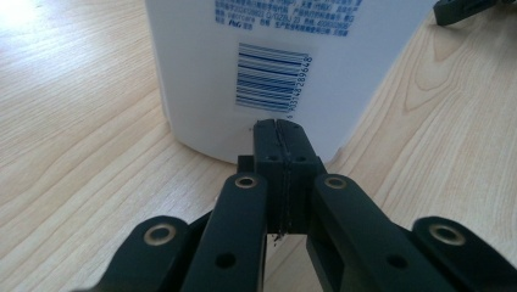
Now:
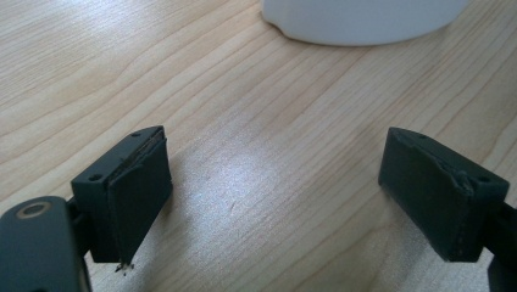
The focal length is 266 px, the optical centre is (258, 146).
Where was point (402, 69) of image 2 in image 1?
hidden
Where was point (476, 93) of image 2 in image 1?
[355, 166]
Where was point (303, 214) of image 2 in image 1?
out of view
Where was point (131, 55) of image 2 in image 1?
[51, 156]
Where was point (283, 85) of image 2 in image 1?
[197, 175]
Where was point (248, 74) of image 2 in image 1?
[165, 167]
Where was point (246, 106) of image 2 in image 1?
[163, 199]
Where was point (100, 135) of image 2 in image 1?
[15, 246]
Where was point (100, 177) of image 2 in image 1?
on the gripper
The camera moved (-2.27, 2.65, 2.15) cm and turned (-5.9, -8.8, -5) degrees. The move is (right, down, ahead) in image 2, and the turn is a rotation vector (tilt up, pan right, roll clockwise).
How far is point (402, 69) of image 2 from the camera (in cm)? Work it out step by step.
In image 1: hidden, so can't triangulate
Depth by eye ≈ 12.6 cm
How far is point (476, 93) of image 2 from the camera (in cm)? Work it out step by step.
In image 1: (355, 166)
Lens distortion: small
Corrected for the turn = (355, 166) rotated by (5.9, 8.8, 5) degrees = (403, 150)
Shift in x = 403 - 476 = -73 px
Pixels from centre = 403 - 258 = 145 px
Depth = (focal length · move right - pixels from centre · move ahead) / shift = (266 · (-2.27) - 145 · 2.15) / (-73) = (-603.82 - 311.75) / (-73) = -915.57 / (-73) = 12.5 cm
